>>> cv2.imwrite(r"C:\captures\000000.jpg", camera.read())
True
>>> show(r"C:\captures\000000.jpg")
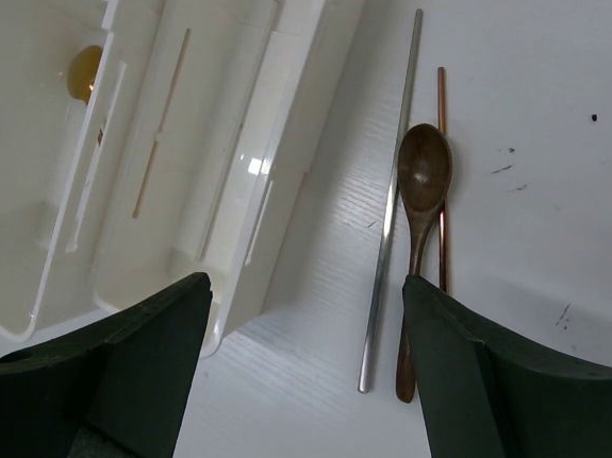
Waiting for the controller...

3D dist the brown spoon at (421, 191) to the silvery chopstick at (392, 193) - 2.4 cm
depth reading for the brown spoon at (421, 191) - 23.0 cm
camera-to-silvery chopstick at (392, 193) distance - 25.1 cm
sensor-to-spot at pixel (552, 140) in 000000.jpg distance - 22.1 cm
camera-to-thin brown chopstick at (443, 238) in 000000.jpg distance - 23.8 cm
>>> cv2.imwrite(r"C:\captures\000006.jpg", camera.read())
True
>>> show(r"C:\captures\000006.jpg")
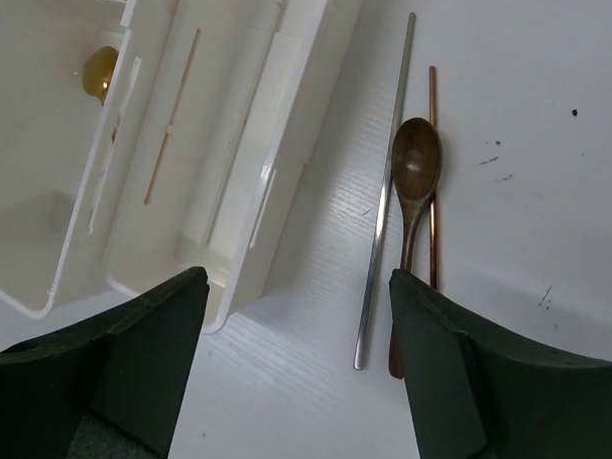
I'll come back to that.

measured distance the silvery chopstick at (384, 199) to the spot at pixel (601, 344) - 14.6 cm
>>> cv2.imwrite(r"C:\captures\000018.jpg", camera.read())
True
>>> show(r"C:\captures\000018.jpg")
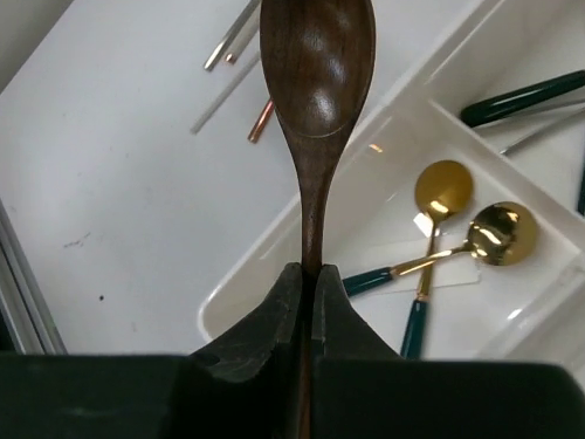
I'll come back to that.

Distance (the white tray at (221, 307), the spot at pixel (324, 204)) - 19.1 cm
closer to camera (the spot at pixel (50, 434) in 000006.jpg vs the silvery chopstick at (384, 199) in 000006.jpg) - the spot at pixel (50, 434) in 000006.jpg
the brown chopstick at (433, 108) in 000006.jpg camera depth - 24.6 cm
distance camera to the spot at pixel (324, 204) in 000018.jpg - 13.3 cm
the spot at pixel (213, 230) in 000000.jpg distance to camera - 29.3 cm
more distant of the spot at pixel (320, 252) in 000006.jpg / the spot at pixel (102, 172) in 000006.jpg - the spot at pixel (320, 252) in 000006.jpg
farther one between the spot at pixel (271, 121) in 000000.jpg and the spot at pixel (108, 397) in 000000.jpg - the spot at pixel (271, 121) in 000000.jpg
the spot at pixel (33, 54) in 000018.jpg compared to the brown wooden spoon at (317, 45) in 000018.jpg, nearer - the brown wooden spoon at (317, 45) in 000018.jpg
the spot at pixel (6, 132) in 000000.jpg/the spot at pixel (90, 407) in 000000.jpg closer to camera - the spot at pixel (90, 407) in 000000.jpg
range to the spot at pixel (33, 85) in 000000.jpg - 32.1 cm
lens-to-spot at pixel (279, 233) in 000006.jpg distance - 27.6 cm
